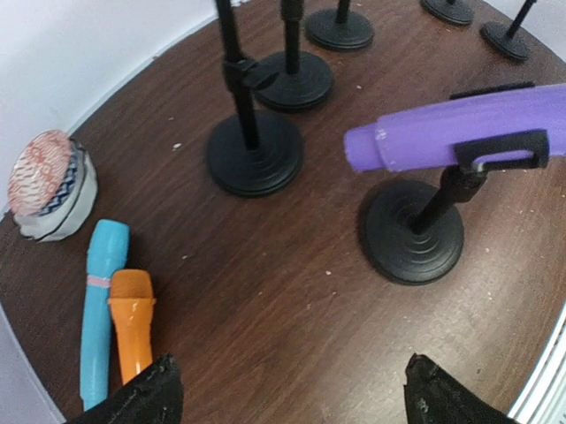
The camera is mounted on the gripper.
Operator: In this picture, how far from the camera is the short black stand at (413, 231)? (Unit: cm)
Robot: 29.0 cm
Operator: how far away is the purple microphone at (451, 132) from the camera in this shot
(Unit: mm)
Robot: 115 mm
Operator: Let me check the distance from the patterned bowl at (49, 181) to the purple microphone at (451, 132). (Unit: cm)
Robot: 41.2 cm
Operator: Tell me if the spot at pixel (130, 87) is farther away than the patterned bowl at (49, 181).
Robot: yes
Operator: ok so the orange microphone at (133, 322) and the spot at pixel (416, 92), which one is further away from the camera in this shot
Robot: the spot at pixel (416, 92)
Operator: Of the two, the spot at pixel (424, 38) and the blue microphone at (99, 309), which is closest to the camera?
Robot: the blue microphone at (99, 309)
